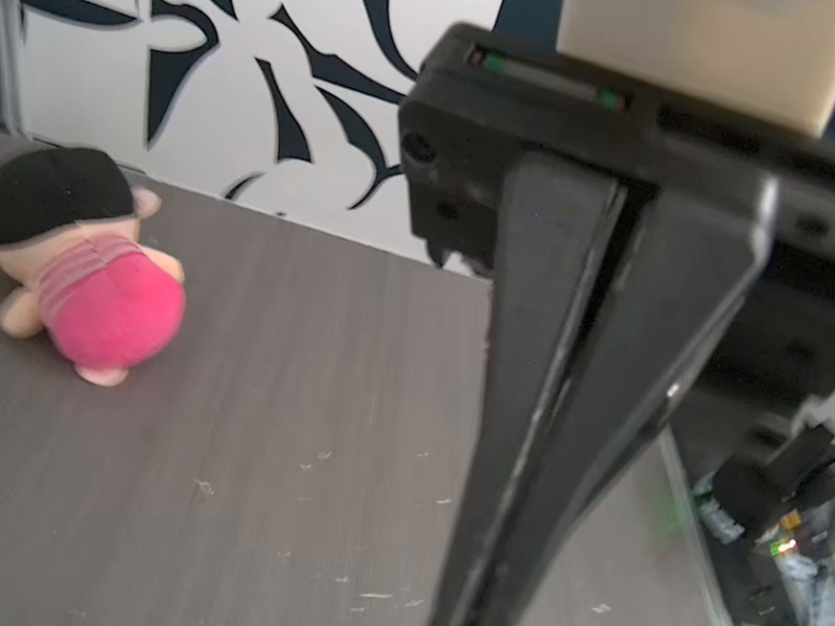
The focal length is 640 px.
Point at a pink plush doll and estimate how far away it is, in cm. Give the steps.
Pixel: (59, 208)
Endpoints: (15, 337), (135, 190)
Span in pixels = √((135 − 15)² + (337 − 190)²) = 190 px
Physical span ≈ 13.8 cm
Distance from the camera = focal length × physical span / span in pixels = 640 × 13.8 / 190 = 46.5 cm
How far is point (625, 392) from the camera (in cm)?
10.0
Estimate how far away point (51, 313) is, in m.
0.46
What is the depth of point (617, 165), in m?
0.11
